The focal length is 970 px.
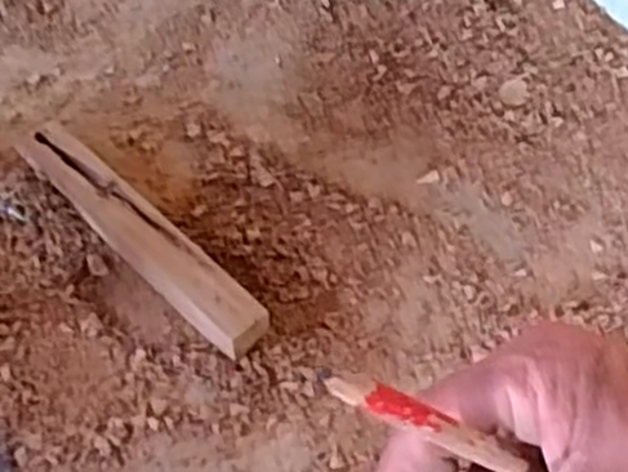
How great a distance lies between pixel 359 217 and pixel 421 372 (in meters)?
0.247

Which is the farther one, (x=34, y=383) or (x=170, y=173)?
(x=170, y=173)

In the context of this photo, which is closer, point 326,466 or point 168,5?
point 326,466

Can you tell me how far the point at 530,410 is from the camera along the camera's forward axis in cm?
28.6

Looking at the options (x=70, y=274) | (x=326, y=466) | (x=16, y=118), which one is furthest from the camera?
(x=16, y=118)

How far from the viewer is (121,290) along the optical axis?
1228 millimetres

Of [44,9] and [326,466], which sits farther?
[44,9]

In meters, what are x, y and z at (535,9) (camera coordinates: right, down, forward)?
(0.346, -0.353, 1.499)

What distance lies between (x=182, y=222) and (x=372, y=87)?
1.225ft

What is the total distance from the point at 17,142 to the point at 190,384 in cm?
44.1

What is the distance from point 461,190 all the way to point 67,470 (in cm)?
63.9

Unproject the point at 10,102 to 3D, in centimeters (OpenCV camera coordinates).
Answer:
(-43.4, -19.1, 138.4)

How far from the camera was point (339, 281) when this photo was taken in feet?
4.124

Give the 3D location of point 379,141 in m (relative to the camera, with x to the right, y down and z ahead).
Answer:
(0.096, -0.138, 1.400)

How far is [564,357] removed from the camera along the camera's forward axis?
285 millimetres

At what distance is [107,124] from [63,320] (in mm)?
315

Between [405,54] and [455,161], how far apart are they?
0.678 feet

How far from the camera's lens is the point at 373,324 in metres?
1.222

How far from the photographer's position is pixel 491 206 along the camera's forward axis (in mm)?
1334

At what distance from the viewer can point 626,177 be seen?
53.42 inches

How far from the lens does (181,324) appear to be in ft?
3.931

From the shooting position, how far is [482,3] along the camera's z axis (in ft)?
4.976

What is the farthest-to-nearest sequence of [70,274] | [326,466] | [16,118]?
1. [16,118]
2. [70,274]
3. [326,466]
